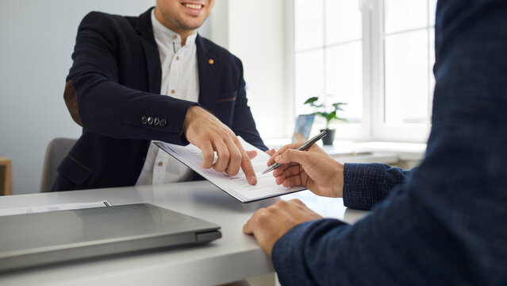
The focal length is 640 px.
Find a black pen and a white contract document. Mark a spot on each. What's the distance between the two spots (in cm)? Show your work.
Black pen: at (299, 148), depth ~ 117.8 cm
White contract document: at (233, 181), depth ~ 113.1 cm
Offset in the image plane ~ 13.3 cm
Depth offset = 117.8 - 113.1 = 4.7 cm
Total distance = sqrt(offset in the image plane**2 + depth offset**2) = sqrt(13.3**2 + 4.7**2) = 14.1 cm
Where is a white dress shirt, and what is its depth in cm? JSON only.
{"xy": [177, 89], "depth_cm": 168.1}
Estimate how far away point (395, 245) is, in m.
0.741
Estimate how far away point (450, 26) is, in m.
0.748
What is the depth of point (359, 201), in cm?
107.9
